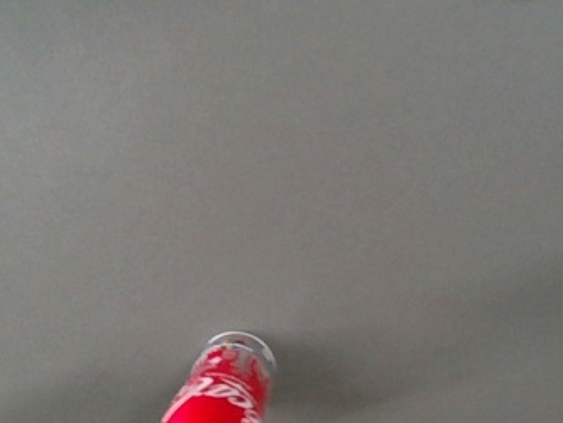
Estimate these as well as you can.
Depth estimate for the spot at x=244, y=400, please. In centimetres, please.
33.6 cm
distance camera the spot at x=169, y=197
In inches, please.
16.2 in
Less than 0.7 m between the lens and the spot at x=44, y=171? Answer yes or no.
yes
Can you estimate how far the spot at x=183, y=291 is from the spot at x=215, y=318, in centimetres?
2.7 cm
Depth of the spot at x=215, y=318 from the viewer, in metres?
0.420 m
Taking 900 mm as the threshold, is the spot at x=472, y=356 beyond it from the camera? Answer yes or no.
no
